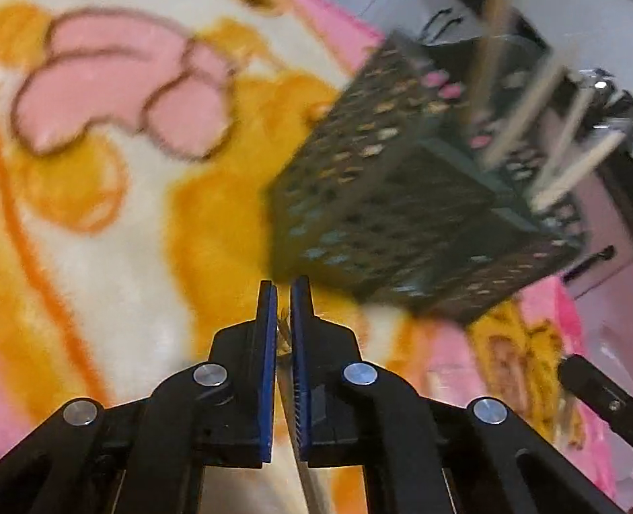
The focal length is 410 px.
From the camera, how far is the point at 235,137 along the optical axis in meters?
0.25

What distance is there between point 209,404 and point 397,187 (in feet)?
0.39

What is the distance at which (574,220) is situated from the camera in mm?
244

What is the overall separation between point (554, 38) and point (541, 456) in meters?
1.66

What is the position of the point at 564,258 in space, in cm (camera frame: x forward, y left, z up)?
(24.1, -16.5, -0.6)

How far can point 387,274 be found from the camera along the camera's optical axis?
228 mm

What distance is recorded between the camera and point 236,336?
9.6 centimetres

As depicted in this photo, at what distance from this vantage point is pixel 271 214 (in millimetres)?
234

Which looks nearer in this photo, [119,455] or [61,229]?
[119,455]

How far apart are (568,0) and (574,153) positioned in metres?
1.50

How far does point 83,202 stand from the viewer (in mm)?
164

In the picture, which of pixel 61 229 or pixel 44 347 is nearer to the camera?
pixel 44 347

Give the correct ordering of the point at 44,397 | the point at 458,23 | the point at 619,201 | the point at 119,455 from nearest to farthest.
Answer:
1. the point at 119,455
2. the point at 44,397
3. the point at 619,201
4. the point at 458,23

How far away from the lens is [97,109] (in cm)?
19.2

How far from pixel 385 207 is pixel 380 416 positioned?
4.68 inches

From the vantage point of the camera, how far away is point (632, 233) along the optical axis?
489 millimetres

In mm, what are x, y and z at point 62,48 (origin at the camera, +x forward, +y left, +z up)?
(194, 154, 123)

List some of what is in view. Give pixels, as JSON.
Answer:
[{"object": "thin pale stick", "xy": [310, 496]}]
